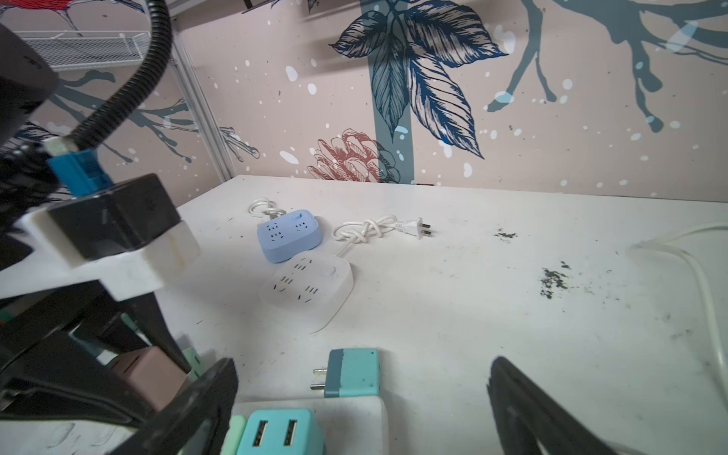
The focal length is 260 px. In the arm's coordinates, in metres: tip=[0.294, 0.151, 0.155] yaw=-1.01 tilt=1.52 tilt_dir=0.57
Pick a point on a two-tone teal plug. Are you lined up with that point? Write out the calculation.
Two-tone teal plug: at (352, 372)
Spot straight below the gripper: below the picture
Error right in the picture ≈ -0.023 m
Error up in the picture ≈ 0.074 m
Picture right, in the arm's axes = (cos(yaw), sin(yaw)) = (cos(-1.01), sin(-1.01)) = (0.532, -0.847)
Picture up, in the arm's axes = (-sin(yaw), cos(yaw)) = (0.847, 0.532)
Move = error right * picture right + error up * picture up = -0.023 * (0.532, -0.847) + 0.074 * (0.847, 0.532) = (0.050, 0.059) m
Goal = tip + move = (0.294, 0.151) + (0.050, 0.059) = (0.344, 0.210) m
Length of the move = sqrt(0.050^2 + 0.059^2) = 0.077 m
Lined up (within 0.02 m)? 0.077 >= 0.02, so no
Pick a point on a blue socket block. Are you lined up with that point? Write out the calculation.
Blue socket block: at (289, 234)
Spot straight below the gripper: below the picture
Error right in the picture ≈ -0.131 m
Error up in the picture ≈ 0.296 m
Picture right, in the arm's axes = (cos(yaw), sin(yaw)) = (cos(-1.01), sin(-1.01)) = (0.532, -0.847)
Picture up, in the arm's axes = (-sin(yaw), cos(yaw)) = (0.847, 0.532)
Move = error right * picture right + error up * picture up = -0.131 * (0.532, -0.847) + 0.296 * (0.847, 0.532) = (0.181, 0.268) m
Goal = tip + move = (0.294, 0.151) + (0.181, 0.268) = (0.475, 0.419) m
Length of the move = sqrt(0.181^2 + 0.268^2) = 0.323 m
Lined up (within 0.02 m)? 0.323 >= 0.02, so no
